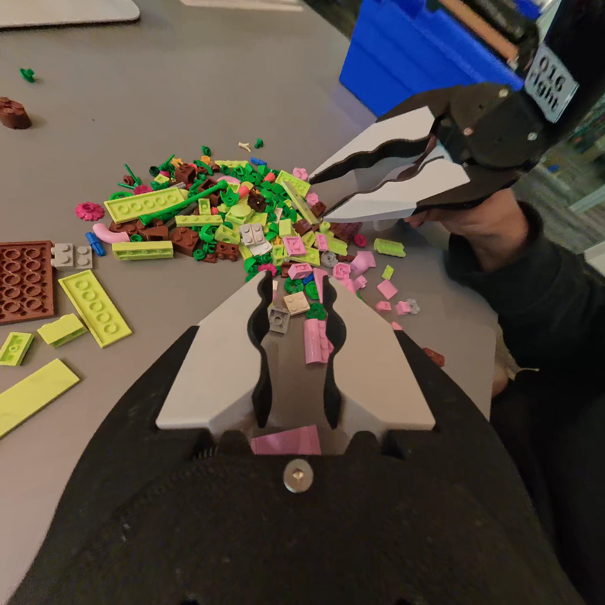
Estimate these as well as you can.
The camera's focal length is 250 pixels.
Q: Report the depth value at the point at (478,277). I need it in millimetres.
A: approx. 266mm
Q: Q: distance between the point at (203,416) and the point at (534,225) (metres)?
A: approx. 0.317m
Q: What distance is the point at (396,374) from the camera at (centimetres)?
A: approx. 7.6cm
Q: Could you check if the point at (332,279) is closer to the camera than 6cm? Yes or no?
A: no
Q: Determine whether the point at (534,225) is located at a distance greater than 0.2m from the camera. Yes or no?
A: yes
